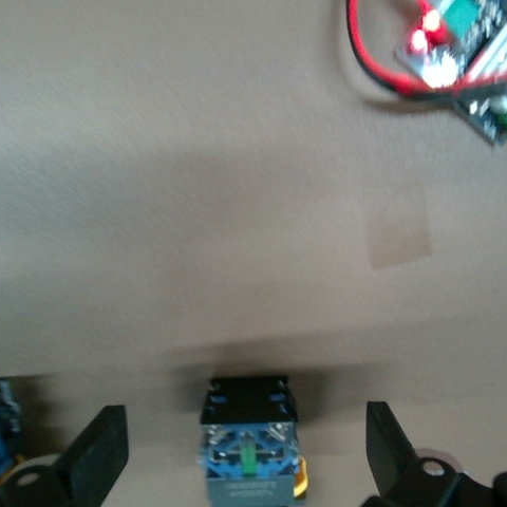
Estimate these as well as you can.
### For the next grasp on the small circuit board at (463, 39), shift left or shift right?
right

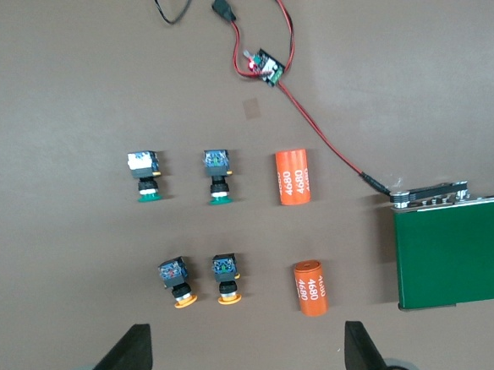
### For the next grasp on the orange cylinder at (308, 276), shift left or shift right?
right

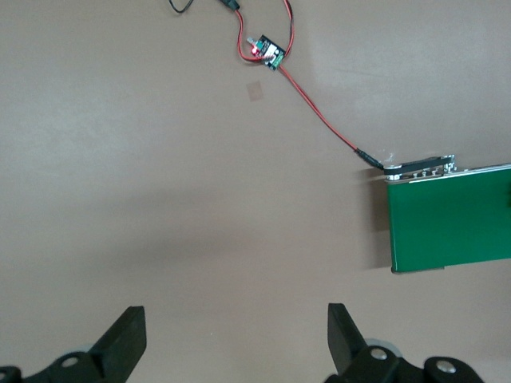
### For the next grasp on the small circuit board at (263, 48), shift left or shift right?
right

